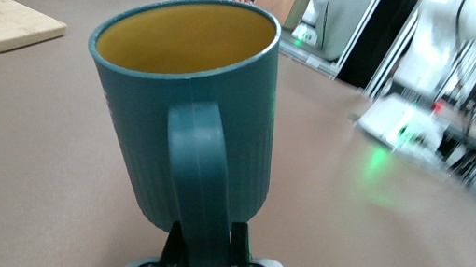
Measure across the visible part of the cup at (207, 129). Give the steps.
Actual size ~ 6.6 cm
Edge pixels: (124, 156), (273, 109)
Apparent size = sqrt((273 - 124)**2 + (156 - 109)**2) = 156 px
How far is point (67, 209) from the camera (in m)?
0.255
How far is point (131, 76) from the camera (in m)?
0.123
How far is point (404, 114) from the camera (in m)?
0.872
